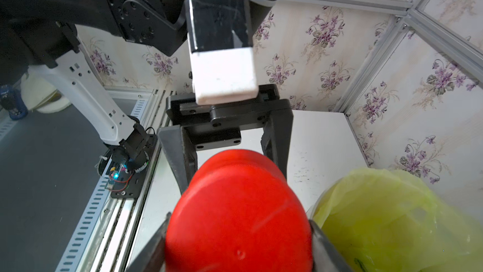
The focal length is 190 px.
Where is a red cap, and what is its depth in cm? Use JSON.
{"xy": [238, 240], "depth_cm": 6.8}
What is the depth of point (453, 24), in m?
0.458
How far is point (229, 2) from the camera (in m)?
0.091
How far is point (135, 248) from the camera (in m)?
0.444
